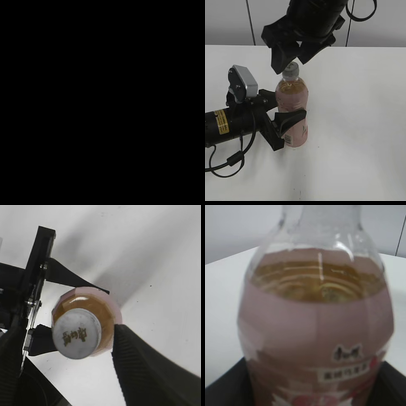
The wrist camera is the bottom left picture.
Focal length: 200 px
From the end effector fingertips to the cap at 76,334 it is 10mm.
